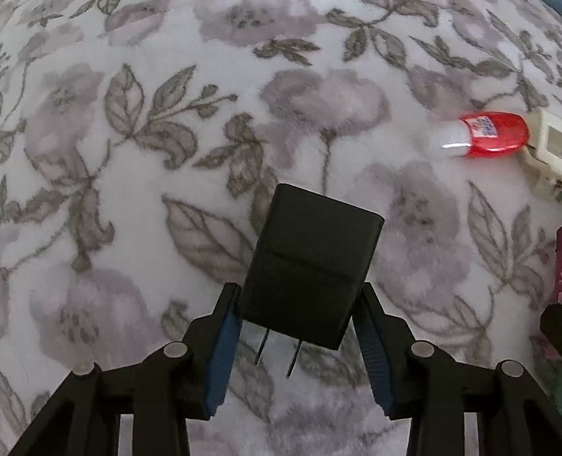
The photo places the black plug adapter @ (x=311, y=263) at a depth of 4 inches.
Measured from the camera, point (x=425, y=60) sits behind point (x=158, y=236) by 1 inch.
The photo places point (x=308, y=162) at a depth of 6 inches.
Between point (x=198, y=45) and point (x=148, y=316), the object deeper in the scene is point (x=198, y=45).
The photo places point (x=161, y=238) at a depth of 5 inches.
